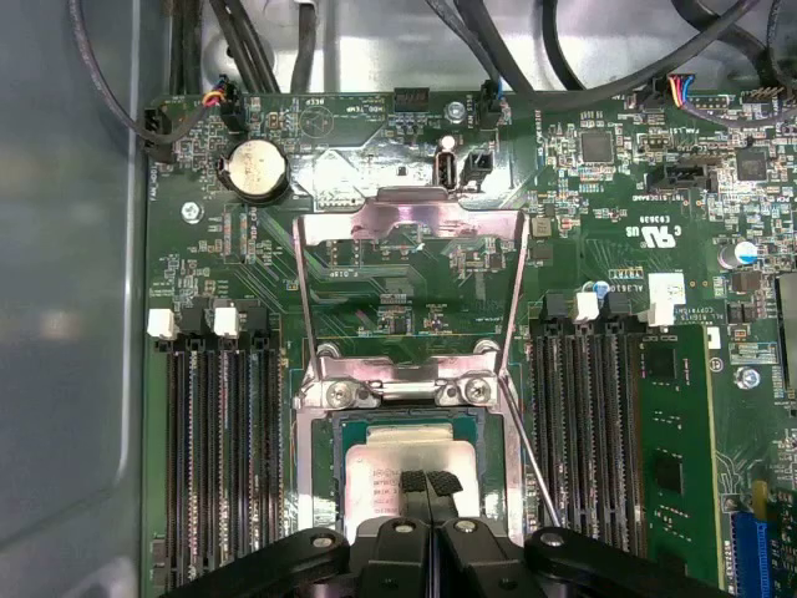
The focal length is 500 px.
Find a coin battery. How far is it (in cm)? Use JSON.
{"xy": [257, 170], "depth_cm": 17.0}
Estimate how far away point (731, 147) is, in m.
0.182
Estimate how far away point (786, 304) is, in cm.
17.3
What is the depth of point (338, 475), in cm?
16.2
